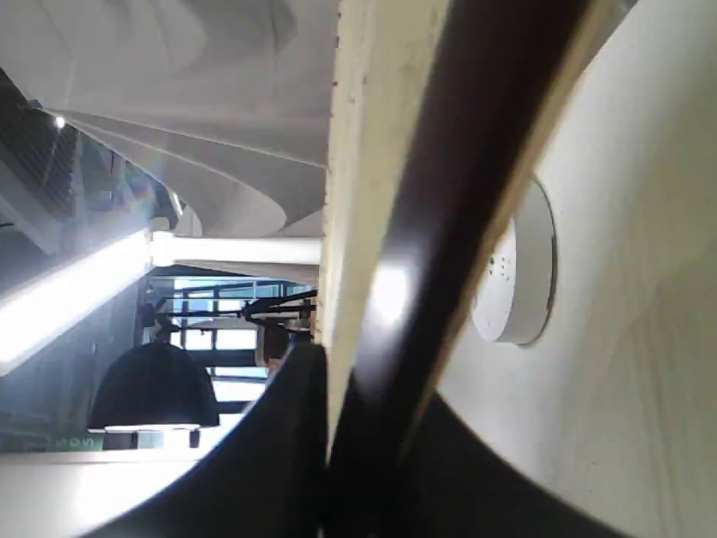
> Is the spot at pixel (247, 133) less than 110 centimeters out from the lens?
Nope
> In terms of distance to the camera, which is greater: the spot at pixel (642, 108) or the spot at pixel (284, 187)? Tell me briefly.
The spot at pixel (284, 187), I'd say.
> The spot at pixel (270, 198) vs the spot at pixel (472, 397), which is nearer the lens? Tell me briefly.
It's the spot at pixel (472, 397).
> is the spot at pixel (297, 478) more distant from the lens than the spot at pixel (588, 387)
Nope
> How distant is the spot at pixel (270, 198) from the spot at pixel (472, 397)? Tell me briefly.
Straight line: 186.9 centimeters.
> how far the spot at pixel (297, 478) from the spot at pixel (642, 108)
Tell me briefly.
roughly 39.3 centimeters
